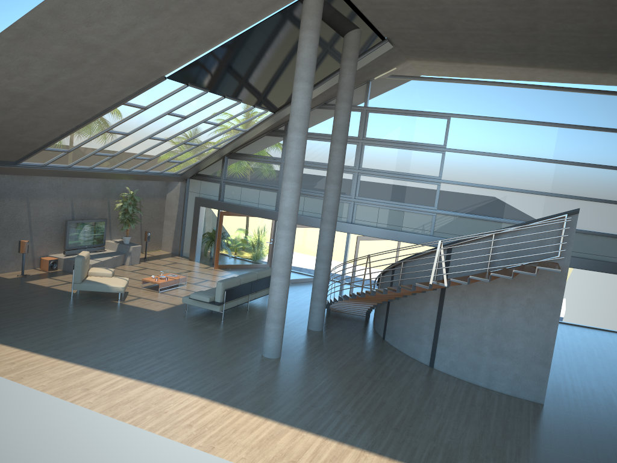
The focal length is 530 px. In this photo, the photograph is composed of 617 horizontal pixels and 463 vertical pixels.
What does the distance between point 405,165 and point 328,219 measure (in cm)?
437

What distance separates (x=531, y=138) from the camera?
14563mm

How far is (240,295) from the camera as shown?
13.1m

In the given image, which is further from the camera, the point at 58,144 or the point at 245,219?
the point at 245,219

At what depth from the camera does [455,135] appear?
49.4ft

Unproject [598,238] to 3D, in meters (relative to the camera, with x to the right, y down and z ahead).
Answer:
(7.82, 0.19, 14.40)

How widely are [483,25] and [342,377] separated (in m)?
7.69

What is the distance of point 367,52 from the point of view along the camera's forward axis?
43.9 ft

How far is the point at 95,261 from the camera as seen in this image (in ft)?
50.7

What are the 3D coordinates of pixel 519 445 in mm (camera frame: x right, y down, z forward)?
(3206, 3242, 8111)

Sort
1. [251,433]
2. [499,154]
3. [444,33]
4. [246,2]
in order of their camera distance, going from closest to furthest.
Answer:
[251,433], [246,2], [444,33], [499,154]

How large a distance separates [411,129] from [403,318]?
20.1 ft

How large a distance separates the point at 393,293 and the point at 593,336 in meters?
8.28

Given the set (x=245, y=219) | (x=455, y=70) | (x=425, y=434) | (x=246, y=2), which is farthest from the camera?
(x=245, y=219)

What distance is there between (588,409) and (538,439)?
2136 millimetres

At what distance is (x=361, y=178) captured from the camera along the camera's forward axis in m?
16.1

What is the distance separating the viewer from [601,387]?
11.1 meters

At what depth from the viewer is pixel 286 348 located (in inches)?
437

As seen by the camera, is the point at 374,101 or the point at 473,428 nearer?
the point at 473,428

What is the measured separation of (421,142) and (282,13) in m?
6.72

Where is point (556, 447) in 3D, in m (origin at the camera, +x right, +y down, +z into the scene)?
(3.81, 3.31, 8.21)

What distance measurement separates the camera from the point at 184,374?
30.1ft

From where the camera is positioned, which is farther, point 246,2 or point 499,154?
point 499,154
